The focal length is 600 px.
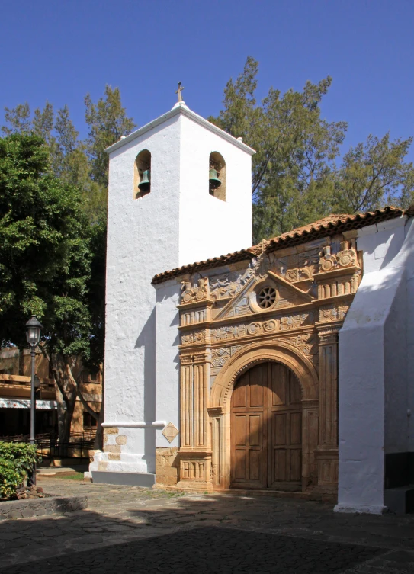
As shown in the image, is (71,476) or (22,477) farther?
(71,476)

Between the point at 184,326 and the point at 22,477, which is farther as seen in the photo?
the point at 184,326

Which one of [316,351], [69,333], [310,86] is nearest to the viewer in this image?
[316,351]

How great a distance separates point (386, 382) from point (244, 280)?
3.63 meters

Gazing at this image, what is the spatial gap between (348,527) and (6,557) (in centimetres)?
381

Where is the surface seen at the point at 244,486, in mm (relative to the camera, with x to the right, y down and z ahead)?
(661, 3534, 10641)

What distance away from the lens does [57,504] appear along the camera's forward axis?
838cm

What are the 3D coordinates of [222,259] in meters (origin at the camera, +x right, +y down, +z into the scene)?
(0.29, -0.53, 11.51)

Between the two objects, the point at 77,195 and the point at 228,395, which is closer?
the point at 228,395

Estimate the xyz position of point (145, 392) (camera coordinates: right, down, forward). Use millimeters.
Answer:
(-1396, 2378, 13594)

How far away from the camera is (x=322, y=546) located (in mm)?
6051

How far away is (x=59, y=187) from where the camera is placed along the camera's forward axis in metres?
13.8

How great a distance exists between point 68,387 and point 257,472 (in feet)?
44.1

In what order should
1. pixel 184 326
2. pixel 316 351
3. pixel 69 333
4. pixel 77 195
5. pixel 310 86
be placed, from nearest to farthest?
pixel 316 351 → pixel 184 326 → pixel 77 195 → pixel 69 333 → pixel 310 86

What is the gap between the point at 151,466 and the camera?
42.4ft

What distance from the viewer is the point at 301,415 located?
1000 centimetres

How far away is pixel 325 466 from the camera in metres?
9.18

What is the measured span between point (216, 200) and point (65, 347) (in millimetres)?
6263

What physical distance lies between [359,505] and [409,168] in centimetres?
1597

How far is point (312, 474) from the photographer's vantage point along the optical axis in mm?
9508

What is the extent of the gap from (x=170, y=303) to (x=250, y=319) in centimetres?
228

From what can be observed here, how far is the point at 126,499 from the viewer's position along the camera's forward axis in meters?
10.2

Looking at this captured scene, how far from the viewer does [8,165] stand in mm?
12797
